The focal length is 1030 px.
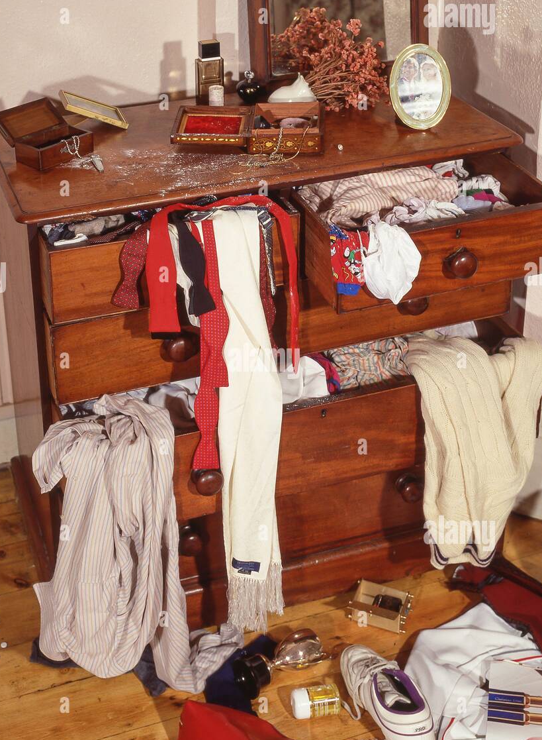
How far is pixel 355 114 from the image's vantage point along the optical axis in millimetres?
2317

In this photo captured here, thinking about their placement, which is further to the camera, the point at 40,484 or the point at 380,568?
the point at 380,568

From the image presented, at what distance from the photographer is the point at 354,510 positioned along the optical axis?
240 centimetres

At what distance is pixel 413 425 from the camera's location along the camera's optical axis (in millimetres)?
2236

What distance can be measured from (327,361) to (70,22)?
3.20 feet

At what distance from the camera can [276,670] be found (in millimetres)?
2244

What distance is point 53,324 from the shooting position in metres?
1.93

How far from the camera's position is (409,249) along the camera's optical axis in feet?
6.36

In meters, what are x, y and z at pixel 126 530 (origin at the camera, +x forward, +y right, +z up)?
(2.03, -0.29, -0.32)

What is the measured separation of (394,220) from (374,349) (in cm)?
34

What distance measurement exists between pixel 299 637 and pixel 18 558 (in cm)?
77

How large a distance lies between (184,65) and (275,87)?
264mm

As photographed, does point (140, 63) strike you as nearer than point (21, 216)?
No

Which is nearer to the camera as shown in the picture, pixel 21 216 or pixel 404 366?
pixel 21 216

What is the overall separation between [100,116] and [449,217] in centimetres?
76

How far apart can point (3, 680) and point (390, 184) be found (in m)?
1.35

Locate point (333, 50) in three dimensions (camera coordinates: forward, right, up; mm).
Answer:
(2296, 139, 708)

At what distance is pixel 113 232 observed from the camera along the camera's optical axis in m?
2.00

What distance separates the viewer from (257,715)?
212cm

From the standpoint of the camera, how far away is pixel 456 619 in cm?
236

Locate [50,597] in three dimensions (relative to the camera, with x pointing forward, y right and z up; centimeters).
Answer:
(209, -45, -47)
